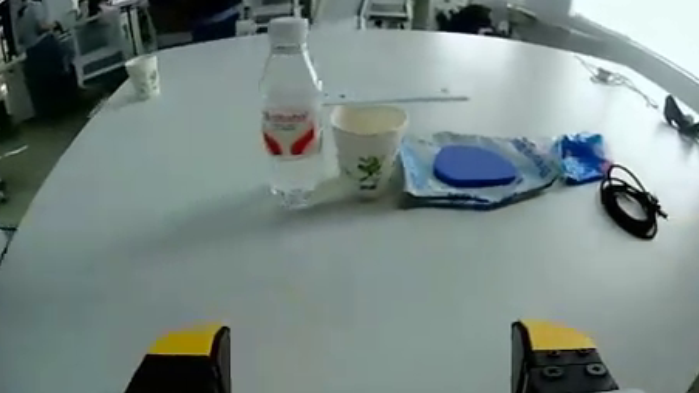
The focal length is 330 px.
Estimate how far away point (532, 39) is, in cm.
229.4
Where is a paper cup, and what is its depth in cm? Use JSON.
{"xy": [371, 147], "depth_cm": 29.2}
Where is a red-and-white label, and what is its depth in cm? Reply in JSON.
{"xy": [289, 129], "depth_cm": 26.2}
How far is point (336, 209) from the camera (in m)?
0.324
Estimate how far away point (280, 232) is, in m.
0.296
